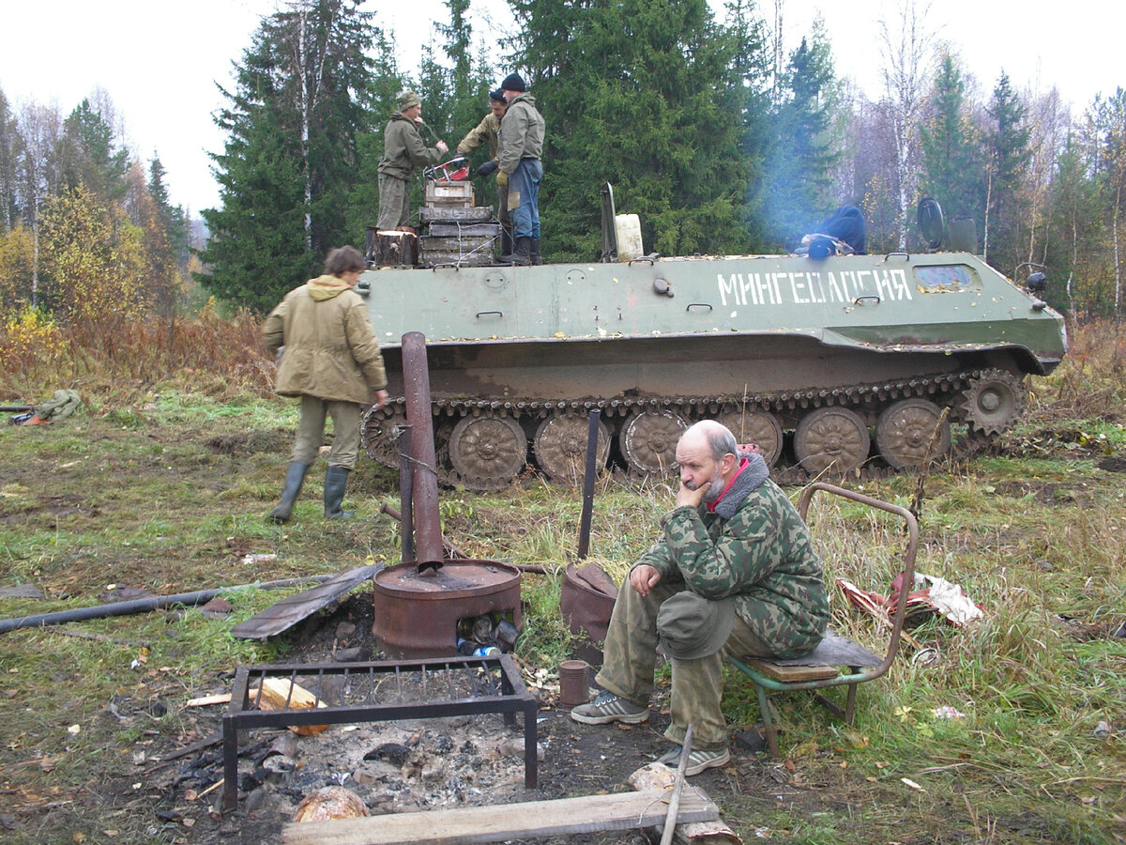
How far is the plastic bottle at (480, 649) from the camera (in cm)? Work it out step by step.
Endpoints: (456, 643), (500, 655)
Physical span: about 20.4 cm
Span in the image = sqrt((500 - 456)^2 + (655 - 643)^2) = 46 px
Focal length: about 950 px
Depth = focal length * physical span / span in the image = 950 * 20.4 / 46 = 421.3 cm
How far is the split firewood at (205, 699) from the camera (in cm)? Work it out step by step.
Endpoints: (185, 703), (231, 697)
Physical span: about 18.4 cm
Span in the image = sqrt((231 - 185)^2 + (703 - 697)^2) = 46 px
Depth = focal length * physical span / span in the image = 950 * 18.4 / 46 = 380.0 cm
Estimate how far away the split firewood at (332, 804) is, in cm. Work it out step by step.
Endpoints: (294, 818), (369, 811)
Physical span: about 22.8 cm
Span in the image = sqrt((369 - 294)^2 + (818 - 811)^2) = 75 px
Depth = focal length * physical span / span in the image = 950 * 22.8 / 75 = 288.8 cm
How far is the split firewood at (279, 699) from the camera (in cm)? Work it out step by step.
Endpoints: (262, 684), (327, 727)
Physical span: about 29.9 cm
Span in the image = sqrt((327 - 262)^2 + (727 - 684)^2) = 78 px
Depth = focal length * physical span / span in the image = 950 * 29.9 / 78 = 364.2 cm
